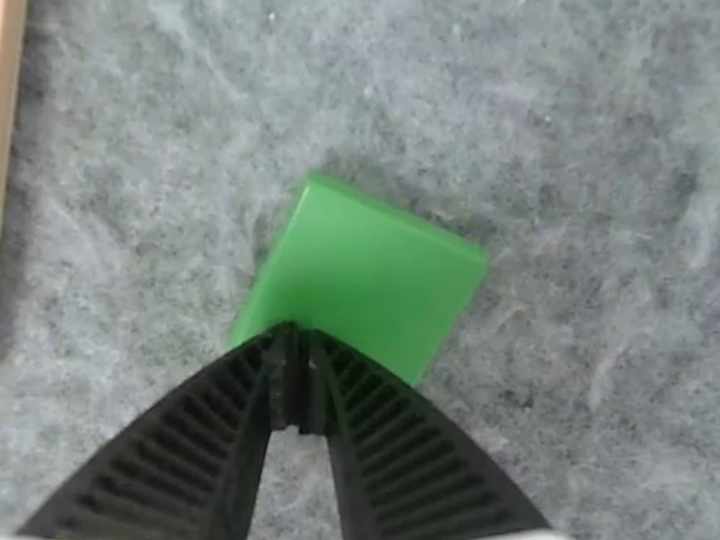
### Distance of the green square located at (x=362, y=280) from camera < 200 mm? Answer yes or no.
Yes

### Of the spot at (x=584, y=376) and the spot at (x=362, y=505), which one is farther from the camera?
The spot at (x=584, y=376)

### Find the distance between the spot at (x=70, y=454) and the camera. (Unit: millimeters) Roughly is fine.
123 mm

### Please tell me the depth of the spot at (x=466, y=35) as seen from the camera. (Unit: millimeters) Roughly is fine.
119 mm

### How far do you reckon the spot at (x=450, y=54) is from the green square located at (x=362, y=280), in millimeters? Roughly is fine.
44 mm

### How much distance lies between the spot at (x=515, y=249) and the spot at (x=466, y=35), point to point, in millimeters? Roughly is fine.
41 mm

